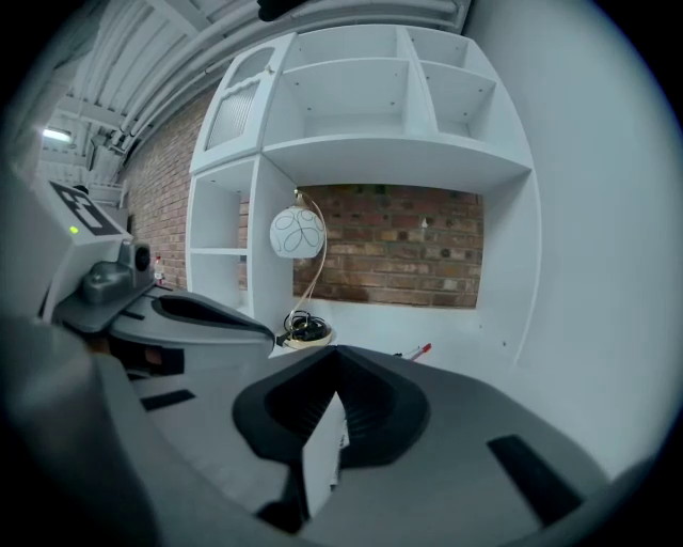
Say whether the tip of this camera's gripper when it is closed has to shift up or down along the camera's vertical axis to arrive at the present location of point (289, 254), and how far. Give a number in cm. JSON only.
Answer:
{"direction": "up", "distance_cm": 8.3}

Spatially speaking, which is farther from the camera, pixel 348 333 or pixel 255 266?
pixel 348 333

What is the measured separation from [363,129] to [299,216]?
48.0 centimetres

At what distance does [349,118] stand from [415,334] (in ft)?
2.769

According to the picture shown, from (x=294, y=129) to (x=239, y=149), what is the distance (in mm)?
248

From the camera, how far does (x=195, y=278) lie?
42.8 centimetres

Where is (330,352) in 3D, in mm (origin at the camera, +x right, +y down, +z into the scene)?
(-6, 56, 100)

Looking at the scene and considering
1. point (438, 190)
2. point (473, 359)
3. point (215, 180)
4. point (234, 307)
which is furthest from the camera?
point (234, 307)

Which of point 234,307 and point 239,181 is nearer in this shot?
point 239,181

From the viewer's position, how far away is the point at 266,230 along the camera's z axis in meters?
0.404

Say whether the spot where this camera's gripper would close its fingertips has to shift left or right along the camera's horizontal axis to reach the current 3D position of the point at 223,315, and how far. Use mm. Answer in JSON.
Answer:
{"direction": "left", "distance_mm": 84}

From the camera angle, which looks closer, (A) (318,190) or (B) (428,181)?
(B) (428,181)

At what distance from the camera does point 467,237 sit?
20.71 inches

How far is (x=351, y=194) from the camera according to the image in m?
0.596

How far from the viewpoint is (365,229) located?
60.0 cm

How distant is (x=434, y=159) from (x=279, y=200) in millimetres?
441

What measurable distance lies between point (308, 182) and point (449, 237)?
56.5cm

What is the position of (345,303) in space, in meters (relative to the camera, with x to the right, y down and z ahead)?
(0.021, 0.127, 0.563)

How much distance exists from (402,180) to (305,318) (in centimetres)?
53.3

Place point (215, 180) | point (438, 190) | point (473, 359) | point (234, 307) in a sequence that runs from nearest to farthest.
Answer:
point (473, 359) → point (215, 180) → point (438, 190) → point (234, 307)

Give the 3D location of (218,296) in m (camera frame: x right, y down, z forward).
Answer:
(-0.460, 0.108, 0.524)

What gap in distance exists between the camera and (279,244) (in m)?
0.339

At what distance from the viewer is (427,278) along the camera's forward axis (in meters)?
0.573

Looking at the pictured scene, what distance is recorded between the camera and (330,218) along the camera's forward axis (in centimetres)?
62.2

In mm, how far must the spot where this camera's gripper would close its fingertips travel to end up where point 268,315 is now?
390

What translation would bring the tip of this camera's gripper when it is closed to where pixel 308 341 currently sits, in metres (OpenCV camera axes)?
(-0.072, 0.137, 0.286)

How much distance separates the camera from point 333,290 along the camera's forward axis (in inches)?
25.48
